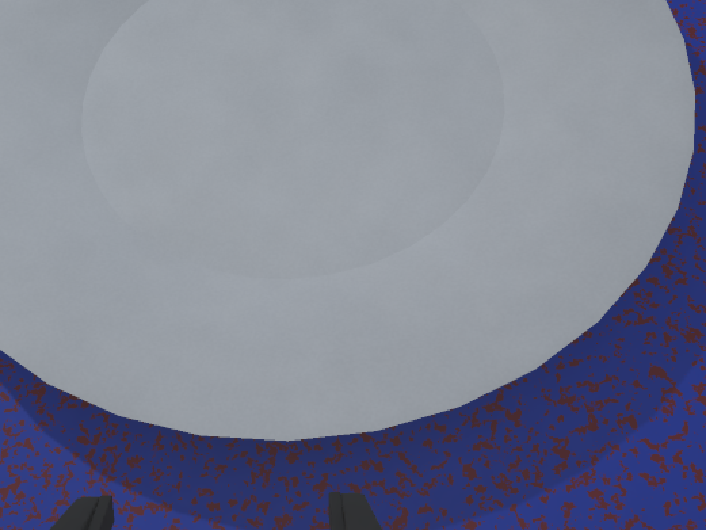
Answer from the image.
**Which of pixel 117,160 and pixel 443,521 is the camera farther from?
Options: pixel 117,160 | pixel 443,521**
pixel 117,160

**Camera-to-plate at 294,166 range?
Options: 22.0 centimetres | 14.0 centimetres | 54.4 centimetres | 34.6 centimetres**
22.0 centimetres

**How far is pixel 409,208 located from the plate at 294,166?
Options: 2.1 centimetres | 3.4 centimetres**
3.4 centimetres

**Is it more than 30 centimetres from the camera to pixel 409,208?
Options: Yes | No**
No

**distance camera pixel 419,330
Options: 63.7 centimetres | 18.7 centimetres | 34.5 centimetres**
18.7 centimetres

**Please tell me the depth of pixel 496,382 as seen from the camera.
Options: 17.5 centimetres | 10.1 centimetres | 30.4 centimetres**
17.5 centimetres

**Tell me the distance from the viewpoint to pixel 473,416.
Options: 19.0 centimetres | 9.3 centimetres | 4.5 centimetres**
19.0 centimetres

**Find the depth of pixel 237,244.
Options: 20.8 centimetres | 12.3 centimetres**
20.8 centimetres

